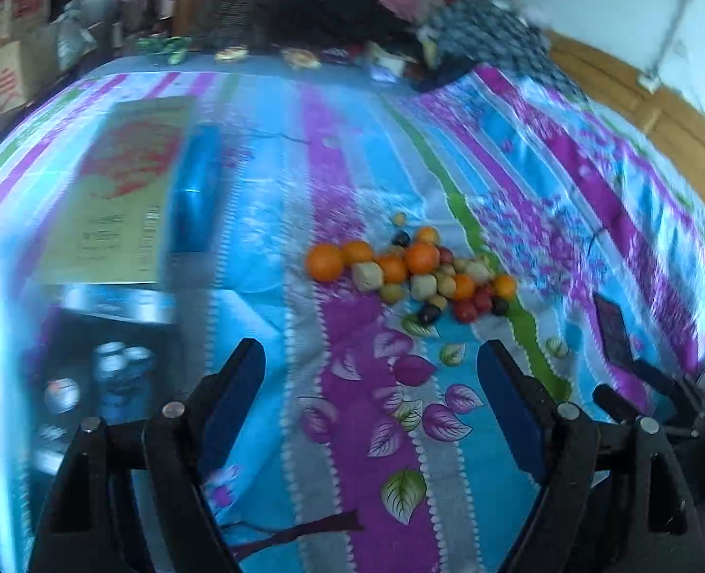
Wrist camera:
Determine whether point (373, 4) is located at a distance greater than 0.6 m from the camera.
yes

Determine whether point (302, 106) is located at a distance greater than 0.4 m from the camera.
yes

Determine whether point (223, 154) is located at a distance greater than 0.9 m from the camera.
no

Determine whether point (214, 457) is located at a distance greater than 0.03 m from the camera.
yes

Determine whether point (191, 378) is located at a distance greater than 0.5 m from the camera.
no

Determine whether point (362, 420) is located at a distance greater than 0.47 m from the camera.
no

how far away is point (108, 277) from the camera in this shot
about 0.179 m

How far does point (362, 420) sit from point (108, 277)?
about 0.231 m

